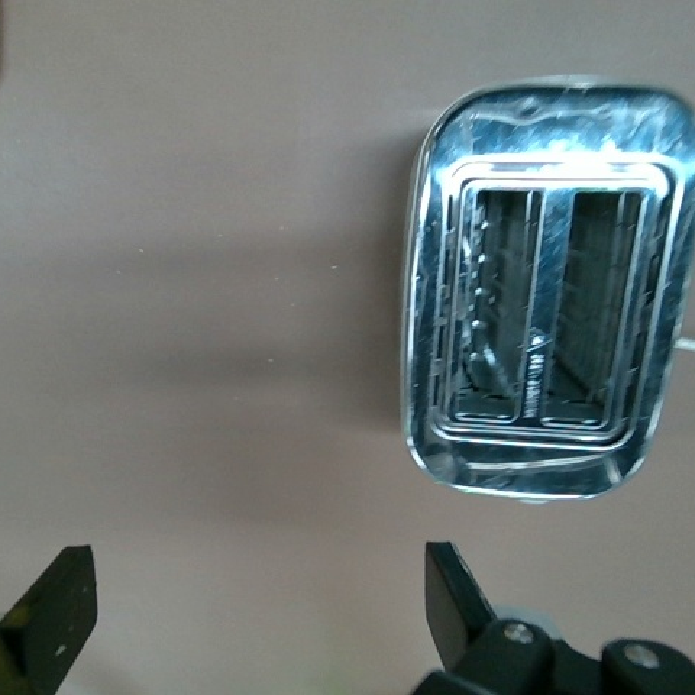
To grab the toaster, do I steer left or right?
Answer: right
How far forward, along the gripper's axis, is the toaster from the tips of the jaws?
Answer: approximately 16.3 cm
